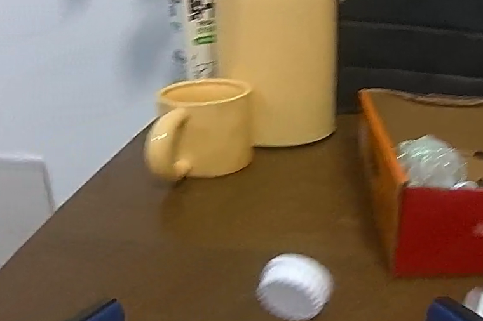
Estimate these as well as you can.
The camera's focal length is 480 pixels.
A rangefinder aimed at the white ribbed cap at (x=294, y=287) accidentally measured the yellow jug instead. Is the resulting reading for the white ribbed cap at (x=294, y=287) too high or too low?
too high
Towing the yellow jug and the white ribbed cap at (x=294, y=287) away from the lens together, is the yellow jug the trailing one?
no
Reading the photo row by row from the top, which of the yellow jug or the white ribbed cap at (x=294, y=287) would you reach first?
the yellow jug
